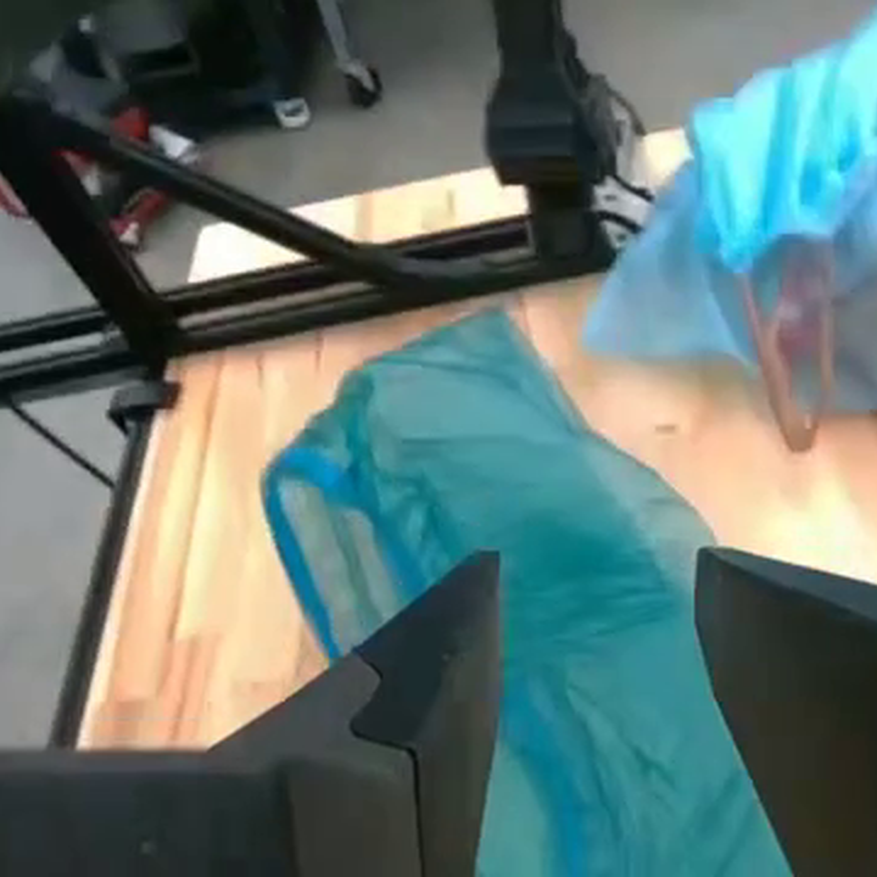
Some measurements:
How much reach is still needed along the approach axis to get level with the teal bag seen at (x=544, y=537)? That'd be 28.5 centimetres.
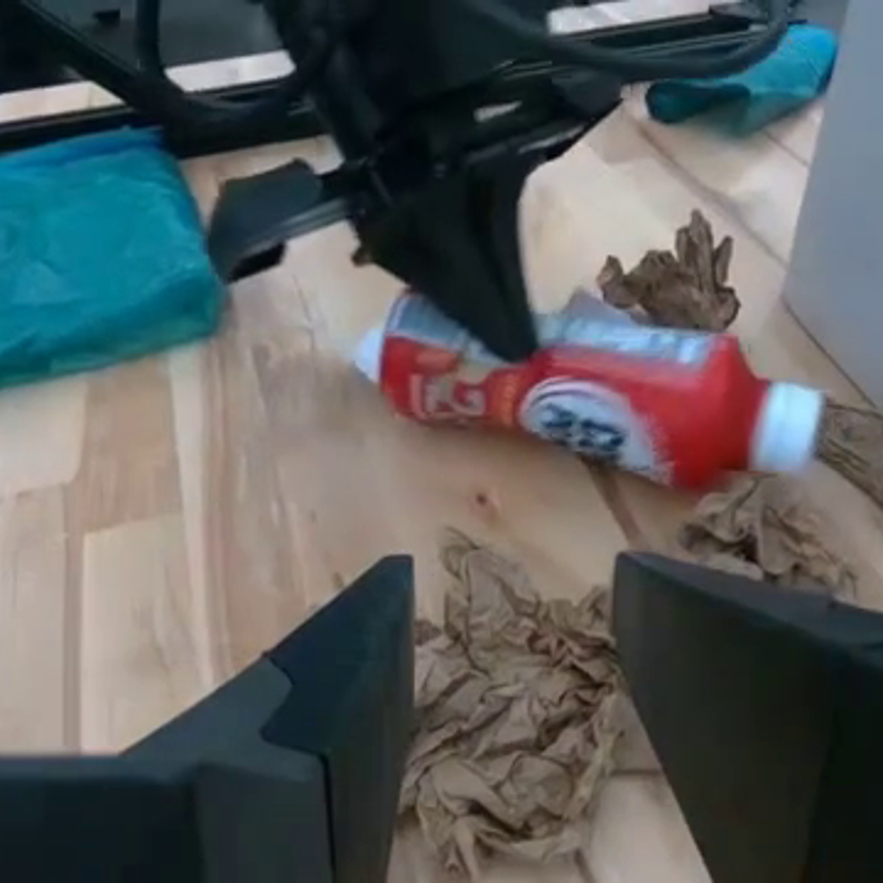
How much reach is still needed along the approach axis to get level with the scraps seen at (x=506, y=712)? That'd be 11.4 centimetres.
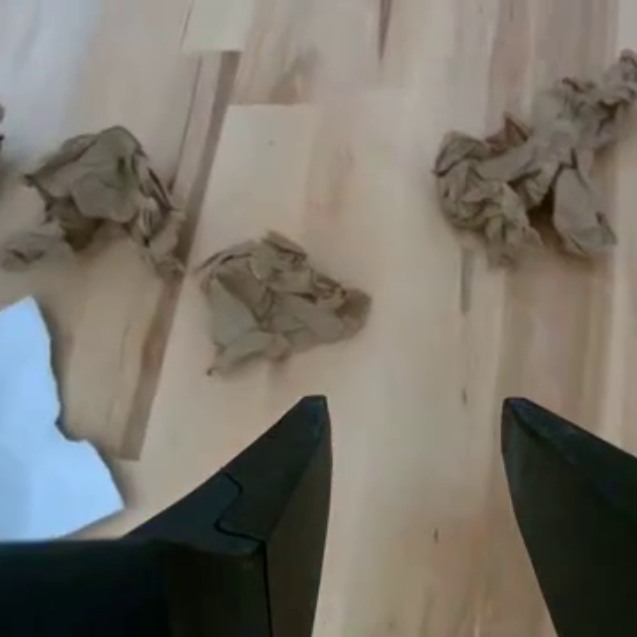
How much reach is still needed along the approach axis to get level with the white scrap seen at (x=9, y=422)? That'd be 10.6 centimetres.
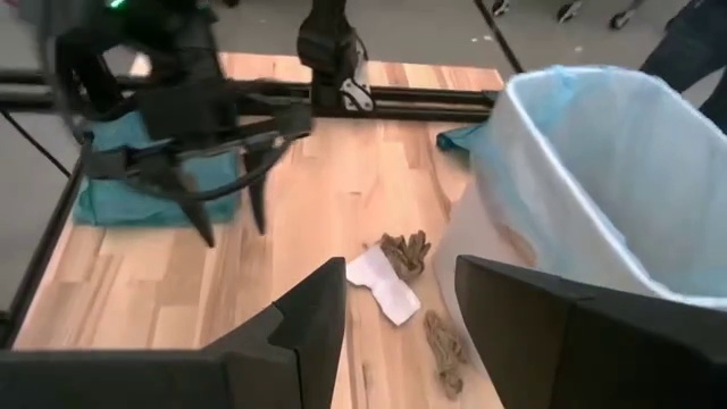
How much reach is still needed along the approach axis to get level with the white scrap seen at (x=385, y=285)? That'd be 33.0 centimetres.
